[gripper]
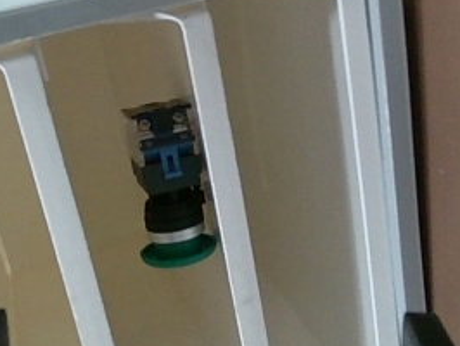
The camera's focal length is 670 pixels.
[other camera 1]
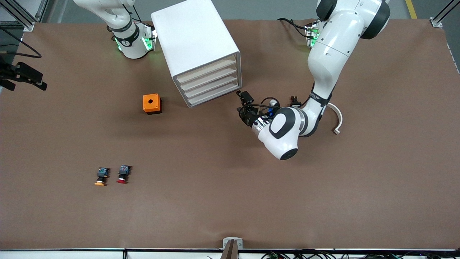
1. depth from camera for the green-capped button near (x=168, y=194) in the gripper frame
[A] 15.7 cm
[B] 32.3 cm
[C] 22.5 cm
B
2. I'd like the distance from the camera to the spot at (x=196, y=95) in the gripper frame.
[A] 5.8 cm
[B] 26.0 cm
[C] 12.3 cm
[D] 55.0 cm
B
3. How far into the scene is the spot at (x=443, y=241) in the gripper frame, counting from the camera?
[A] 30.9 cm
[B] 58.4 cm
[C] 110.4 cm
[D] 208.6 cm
A
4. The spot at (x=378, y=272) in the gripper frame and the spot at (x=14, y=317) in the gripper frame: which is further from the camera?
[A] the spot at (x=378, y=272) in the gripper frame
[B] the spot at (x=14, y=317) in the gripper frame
B
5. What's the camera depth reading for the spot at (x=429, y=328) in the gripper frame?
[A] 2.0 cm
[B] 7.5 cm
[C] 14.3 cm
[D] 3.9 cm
C
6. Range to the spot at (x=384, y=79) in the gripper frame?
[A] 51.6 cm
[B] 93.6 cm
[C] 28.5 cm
C
